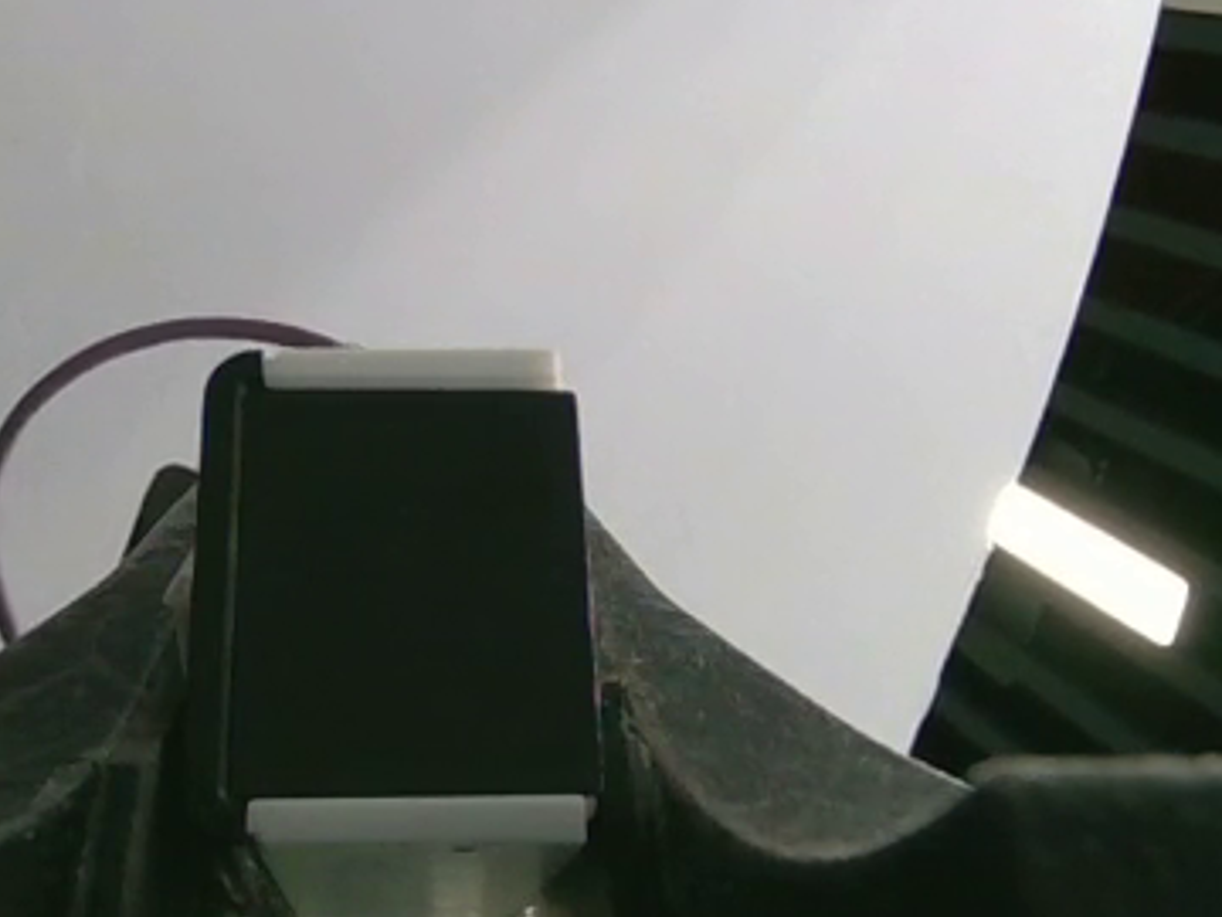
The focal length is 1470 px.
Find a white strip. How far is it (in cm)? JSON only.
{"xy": [297, 371], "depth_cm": 9.0}
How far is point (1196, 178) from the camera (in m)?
2.406
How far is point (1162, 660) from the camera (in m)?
2.479
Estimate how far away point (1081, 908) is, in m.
0.034
